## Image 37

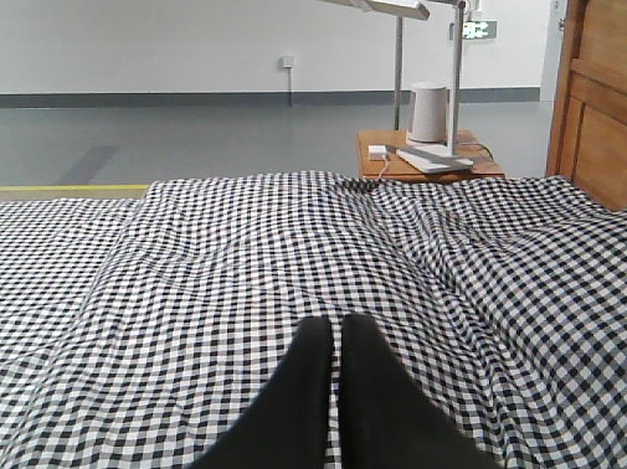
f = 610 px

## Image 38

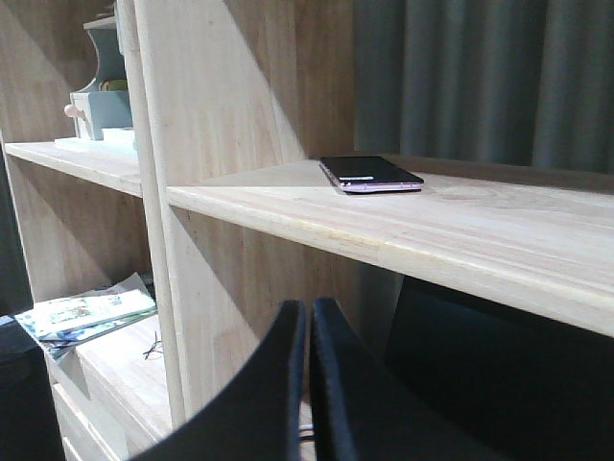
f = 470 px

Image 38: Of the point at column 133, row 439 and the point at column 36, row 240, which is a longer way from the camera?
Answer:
point at column 36, row 240
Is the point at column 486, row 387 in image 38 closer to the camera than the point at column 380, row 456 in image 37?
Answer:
no
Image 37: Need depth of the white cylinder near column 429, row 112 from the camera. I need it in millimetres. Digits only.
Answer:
1885
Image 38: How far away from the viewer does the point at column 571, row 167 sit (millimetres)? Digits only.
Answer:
564
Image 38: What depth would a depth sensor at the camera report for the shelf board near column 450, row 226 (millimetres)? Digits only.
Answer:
328
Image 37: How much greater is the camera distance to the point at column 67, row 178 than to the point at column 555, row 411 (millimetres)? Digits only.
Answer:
2579
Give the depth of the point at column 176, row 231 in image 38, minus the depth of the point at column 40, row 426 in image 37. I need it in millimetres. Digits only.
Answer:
-207
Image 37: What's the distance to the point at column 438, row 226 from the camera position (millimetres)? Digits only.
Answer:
1192
